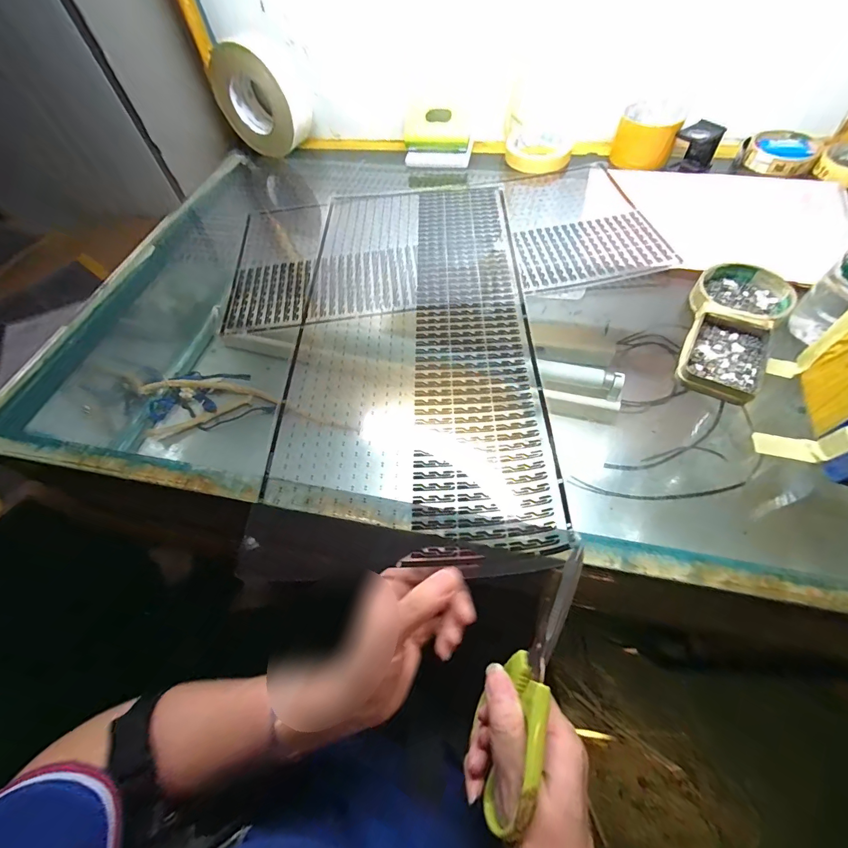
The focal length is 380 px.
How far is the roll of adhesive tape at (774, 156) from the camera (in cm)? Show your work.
Edges: (741, 151), (817, 156)
Real span ≈ 10.5 cm
Span in pixels = √((817 − 741)² + (156 − 151)²) = 76 px
Distance from the camera = focal length × real span / span in pixels = 380 × 10.5 / 76 = 52.5 cm
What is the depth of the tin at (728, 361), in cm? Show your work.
Edges: (743, 314), (715, 398)
Real span ≈ 8.1 cm
Span in pixels = √((743 − 715)² + (398 − 314)²) = 89 px
Distance from the camera = focal length × real span / span in pixels = 380 × 8.1 / 89 = 34.6 cm
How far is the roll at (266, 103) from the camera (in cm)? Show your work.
Edges: (223, 40), (291, 152)
Real span ≈ 20.1 cm
Span in pixels = √((291 − 223)² + (152 − 40)²) = 131 px
Distance from the camera = focal length × real span / span in pixels = 380 × 20.1 / 131 = 58.3 cm
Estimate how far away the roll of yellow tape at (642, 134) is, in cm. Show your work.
Edges: (610, 164), (684, 105)
Real span ≈ 13.4 cm
Span in pixels = √((684 − 610)² + (164 − 105)²) = 95 px
Distance from the camera = focal length × real span / span in pixels = 380 × 13.4 / 95 = 53.6 cm
